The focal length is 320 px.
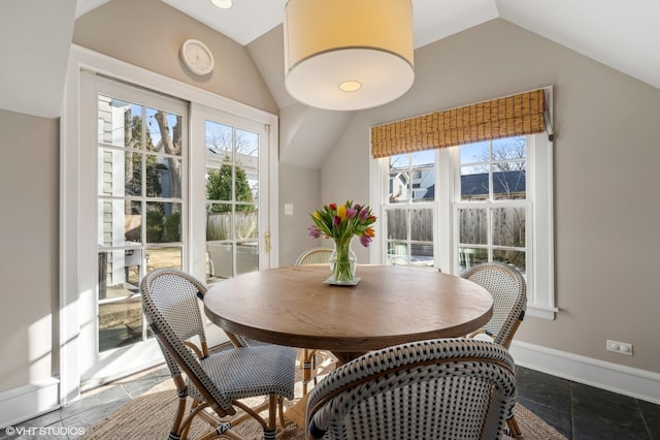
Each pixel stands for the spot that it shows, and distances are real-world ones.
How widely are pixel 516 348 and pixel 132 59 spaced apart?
3.64 m

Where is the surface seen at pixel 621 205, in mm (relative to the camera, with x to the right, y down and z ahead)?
(1933, -99, 2094)

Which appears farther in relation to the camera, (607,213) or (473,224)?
(473,224)

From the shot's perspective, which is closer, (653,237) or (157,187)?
(653,237)

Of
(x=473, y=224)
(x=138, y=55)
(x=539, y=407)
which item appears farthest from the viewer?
(x=473, y=224)

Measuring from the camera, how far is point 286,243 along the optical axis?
3.48 metres

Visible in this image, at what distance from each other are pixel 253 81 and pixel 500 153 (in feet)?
7.82

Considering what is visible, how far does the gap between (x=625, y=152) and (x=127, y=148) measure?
3.47m

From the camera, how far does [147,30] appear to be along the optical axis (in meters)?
2.36

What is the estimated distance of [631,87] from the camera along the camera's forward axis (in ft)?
6.72

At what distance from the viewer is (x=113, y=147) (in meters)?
2.28

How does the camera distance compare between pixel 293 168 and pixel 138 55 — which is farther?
pixel 293 168

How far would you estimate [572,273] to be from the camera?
2.29 meters

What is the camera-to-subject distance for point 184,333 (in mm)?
1507

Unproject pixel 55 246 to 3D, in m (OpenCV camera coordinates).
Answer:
(-1.70, 0.16, 1.95)

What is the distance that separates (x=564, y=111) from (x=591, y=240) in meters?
0.94

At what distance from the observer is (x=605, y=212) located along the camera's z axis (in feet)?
7.05

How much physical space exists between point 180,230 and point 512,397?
2.61 metres

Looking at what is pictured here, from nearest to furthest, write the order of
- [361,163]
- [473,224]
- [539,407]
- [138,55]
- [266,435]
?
[266,435] < [539,407] < [138,55] < [473,224] < [361,163]

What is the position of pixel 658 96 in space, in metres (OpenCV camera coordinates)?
(2.05, -0.77, 1.97)

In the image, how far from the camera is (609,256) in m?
2.14

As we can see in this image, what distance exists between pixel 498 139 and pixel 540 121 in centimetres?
34

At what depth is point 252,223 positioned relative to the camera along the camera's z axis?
126 inches
